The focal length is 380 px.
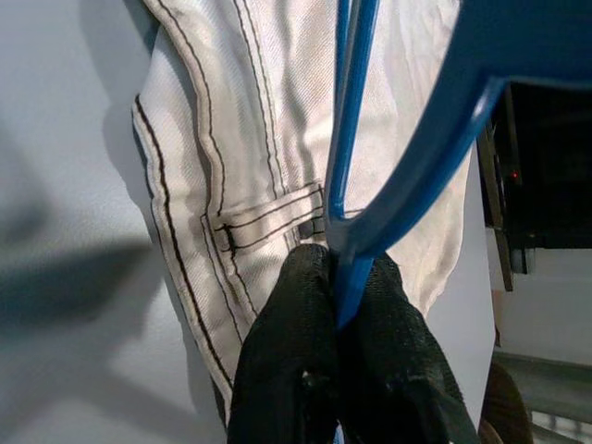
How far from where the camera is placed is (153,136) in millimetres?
106

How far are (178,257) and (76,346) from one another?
3.4 centimetres

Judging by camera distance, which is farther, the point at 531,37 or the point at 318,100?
the point at 318,100

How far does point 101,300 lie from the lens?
99 millimetres

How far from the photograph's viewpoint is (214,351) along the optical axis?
0.121 meters

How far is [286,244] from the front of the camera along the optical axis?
5.48 inches

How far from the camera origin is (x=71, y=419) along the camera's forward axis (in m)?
0.093

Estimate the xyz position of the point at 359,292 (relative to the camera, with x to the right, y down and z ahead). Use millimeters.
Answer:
(12, 13, 66)

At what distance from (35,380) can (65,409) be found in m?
0.011

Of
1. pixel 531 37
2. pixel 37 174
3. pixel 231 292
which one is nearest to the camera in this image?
pixel 531 37

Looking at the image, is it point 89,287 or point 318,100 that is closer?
point 89,287

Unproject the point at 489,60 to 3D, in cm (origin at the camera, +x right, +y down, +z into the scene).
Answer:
(3.2, -2.5, 6.0)

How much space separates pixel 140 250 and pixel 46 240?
2.3 cm

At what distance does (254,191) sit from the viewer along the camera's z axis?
0.432 feet

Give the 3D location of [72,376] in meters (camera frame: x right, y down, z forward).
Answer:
(-0.055, 0.039, 0.093)

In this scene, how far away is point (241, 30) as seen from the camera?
0.410 ft

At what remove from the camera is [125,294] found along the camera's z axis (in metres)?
0.104

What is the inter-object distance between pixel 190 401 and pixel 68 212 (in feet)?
0.224

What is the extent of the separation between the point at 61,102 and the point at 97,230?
0.033 m

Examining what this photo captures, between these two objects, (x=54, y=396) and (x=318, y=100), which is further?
(x=318, y=100)

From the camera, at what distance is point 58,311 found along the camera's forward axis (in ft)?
0.299

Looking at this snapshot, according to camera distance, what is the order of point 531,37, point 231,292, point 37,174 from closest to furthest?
point 531,37 < point 37,174 < point 231,292

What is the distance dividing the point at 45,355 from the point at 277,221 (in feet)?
0.258
